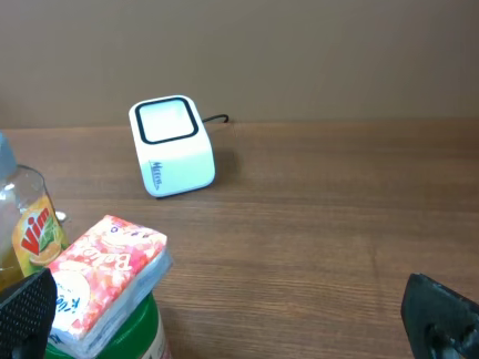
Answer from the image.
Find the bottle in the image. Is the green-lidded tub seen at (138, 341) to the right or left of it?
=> right
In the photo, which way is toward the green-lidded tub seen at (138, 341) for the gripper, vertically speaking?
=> down
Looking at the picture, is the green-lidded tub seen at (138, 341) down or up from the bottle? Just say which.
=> down
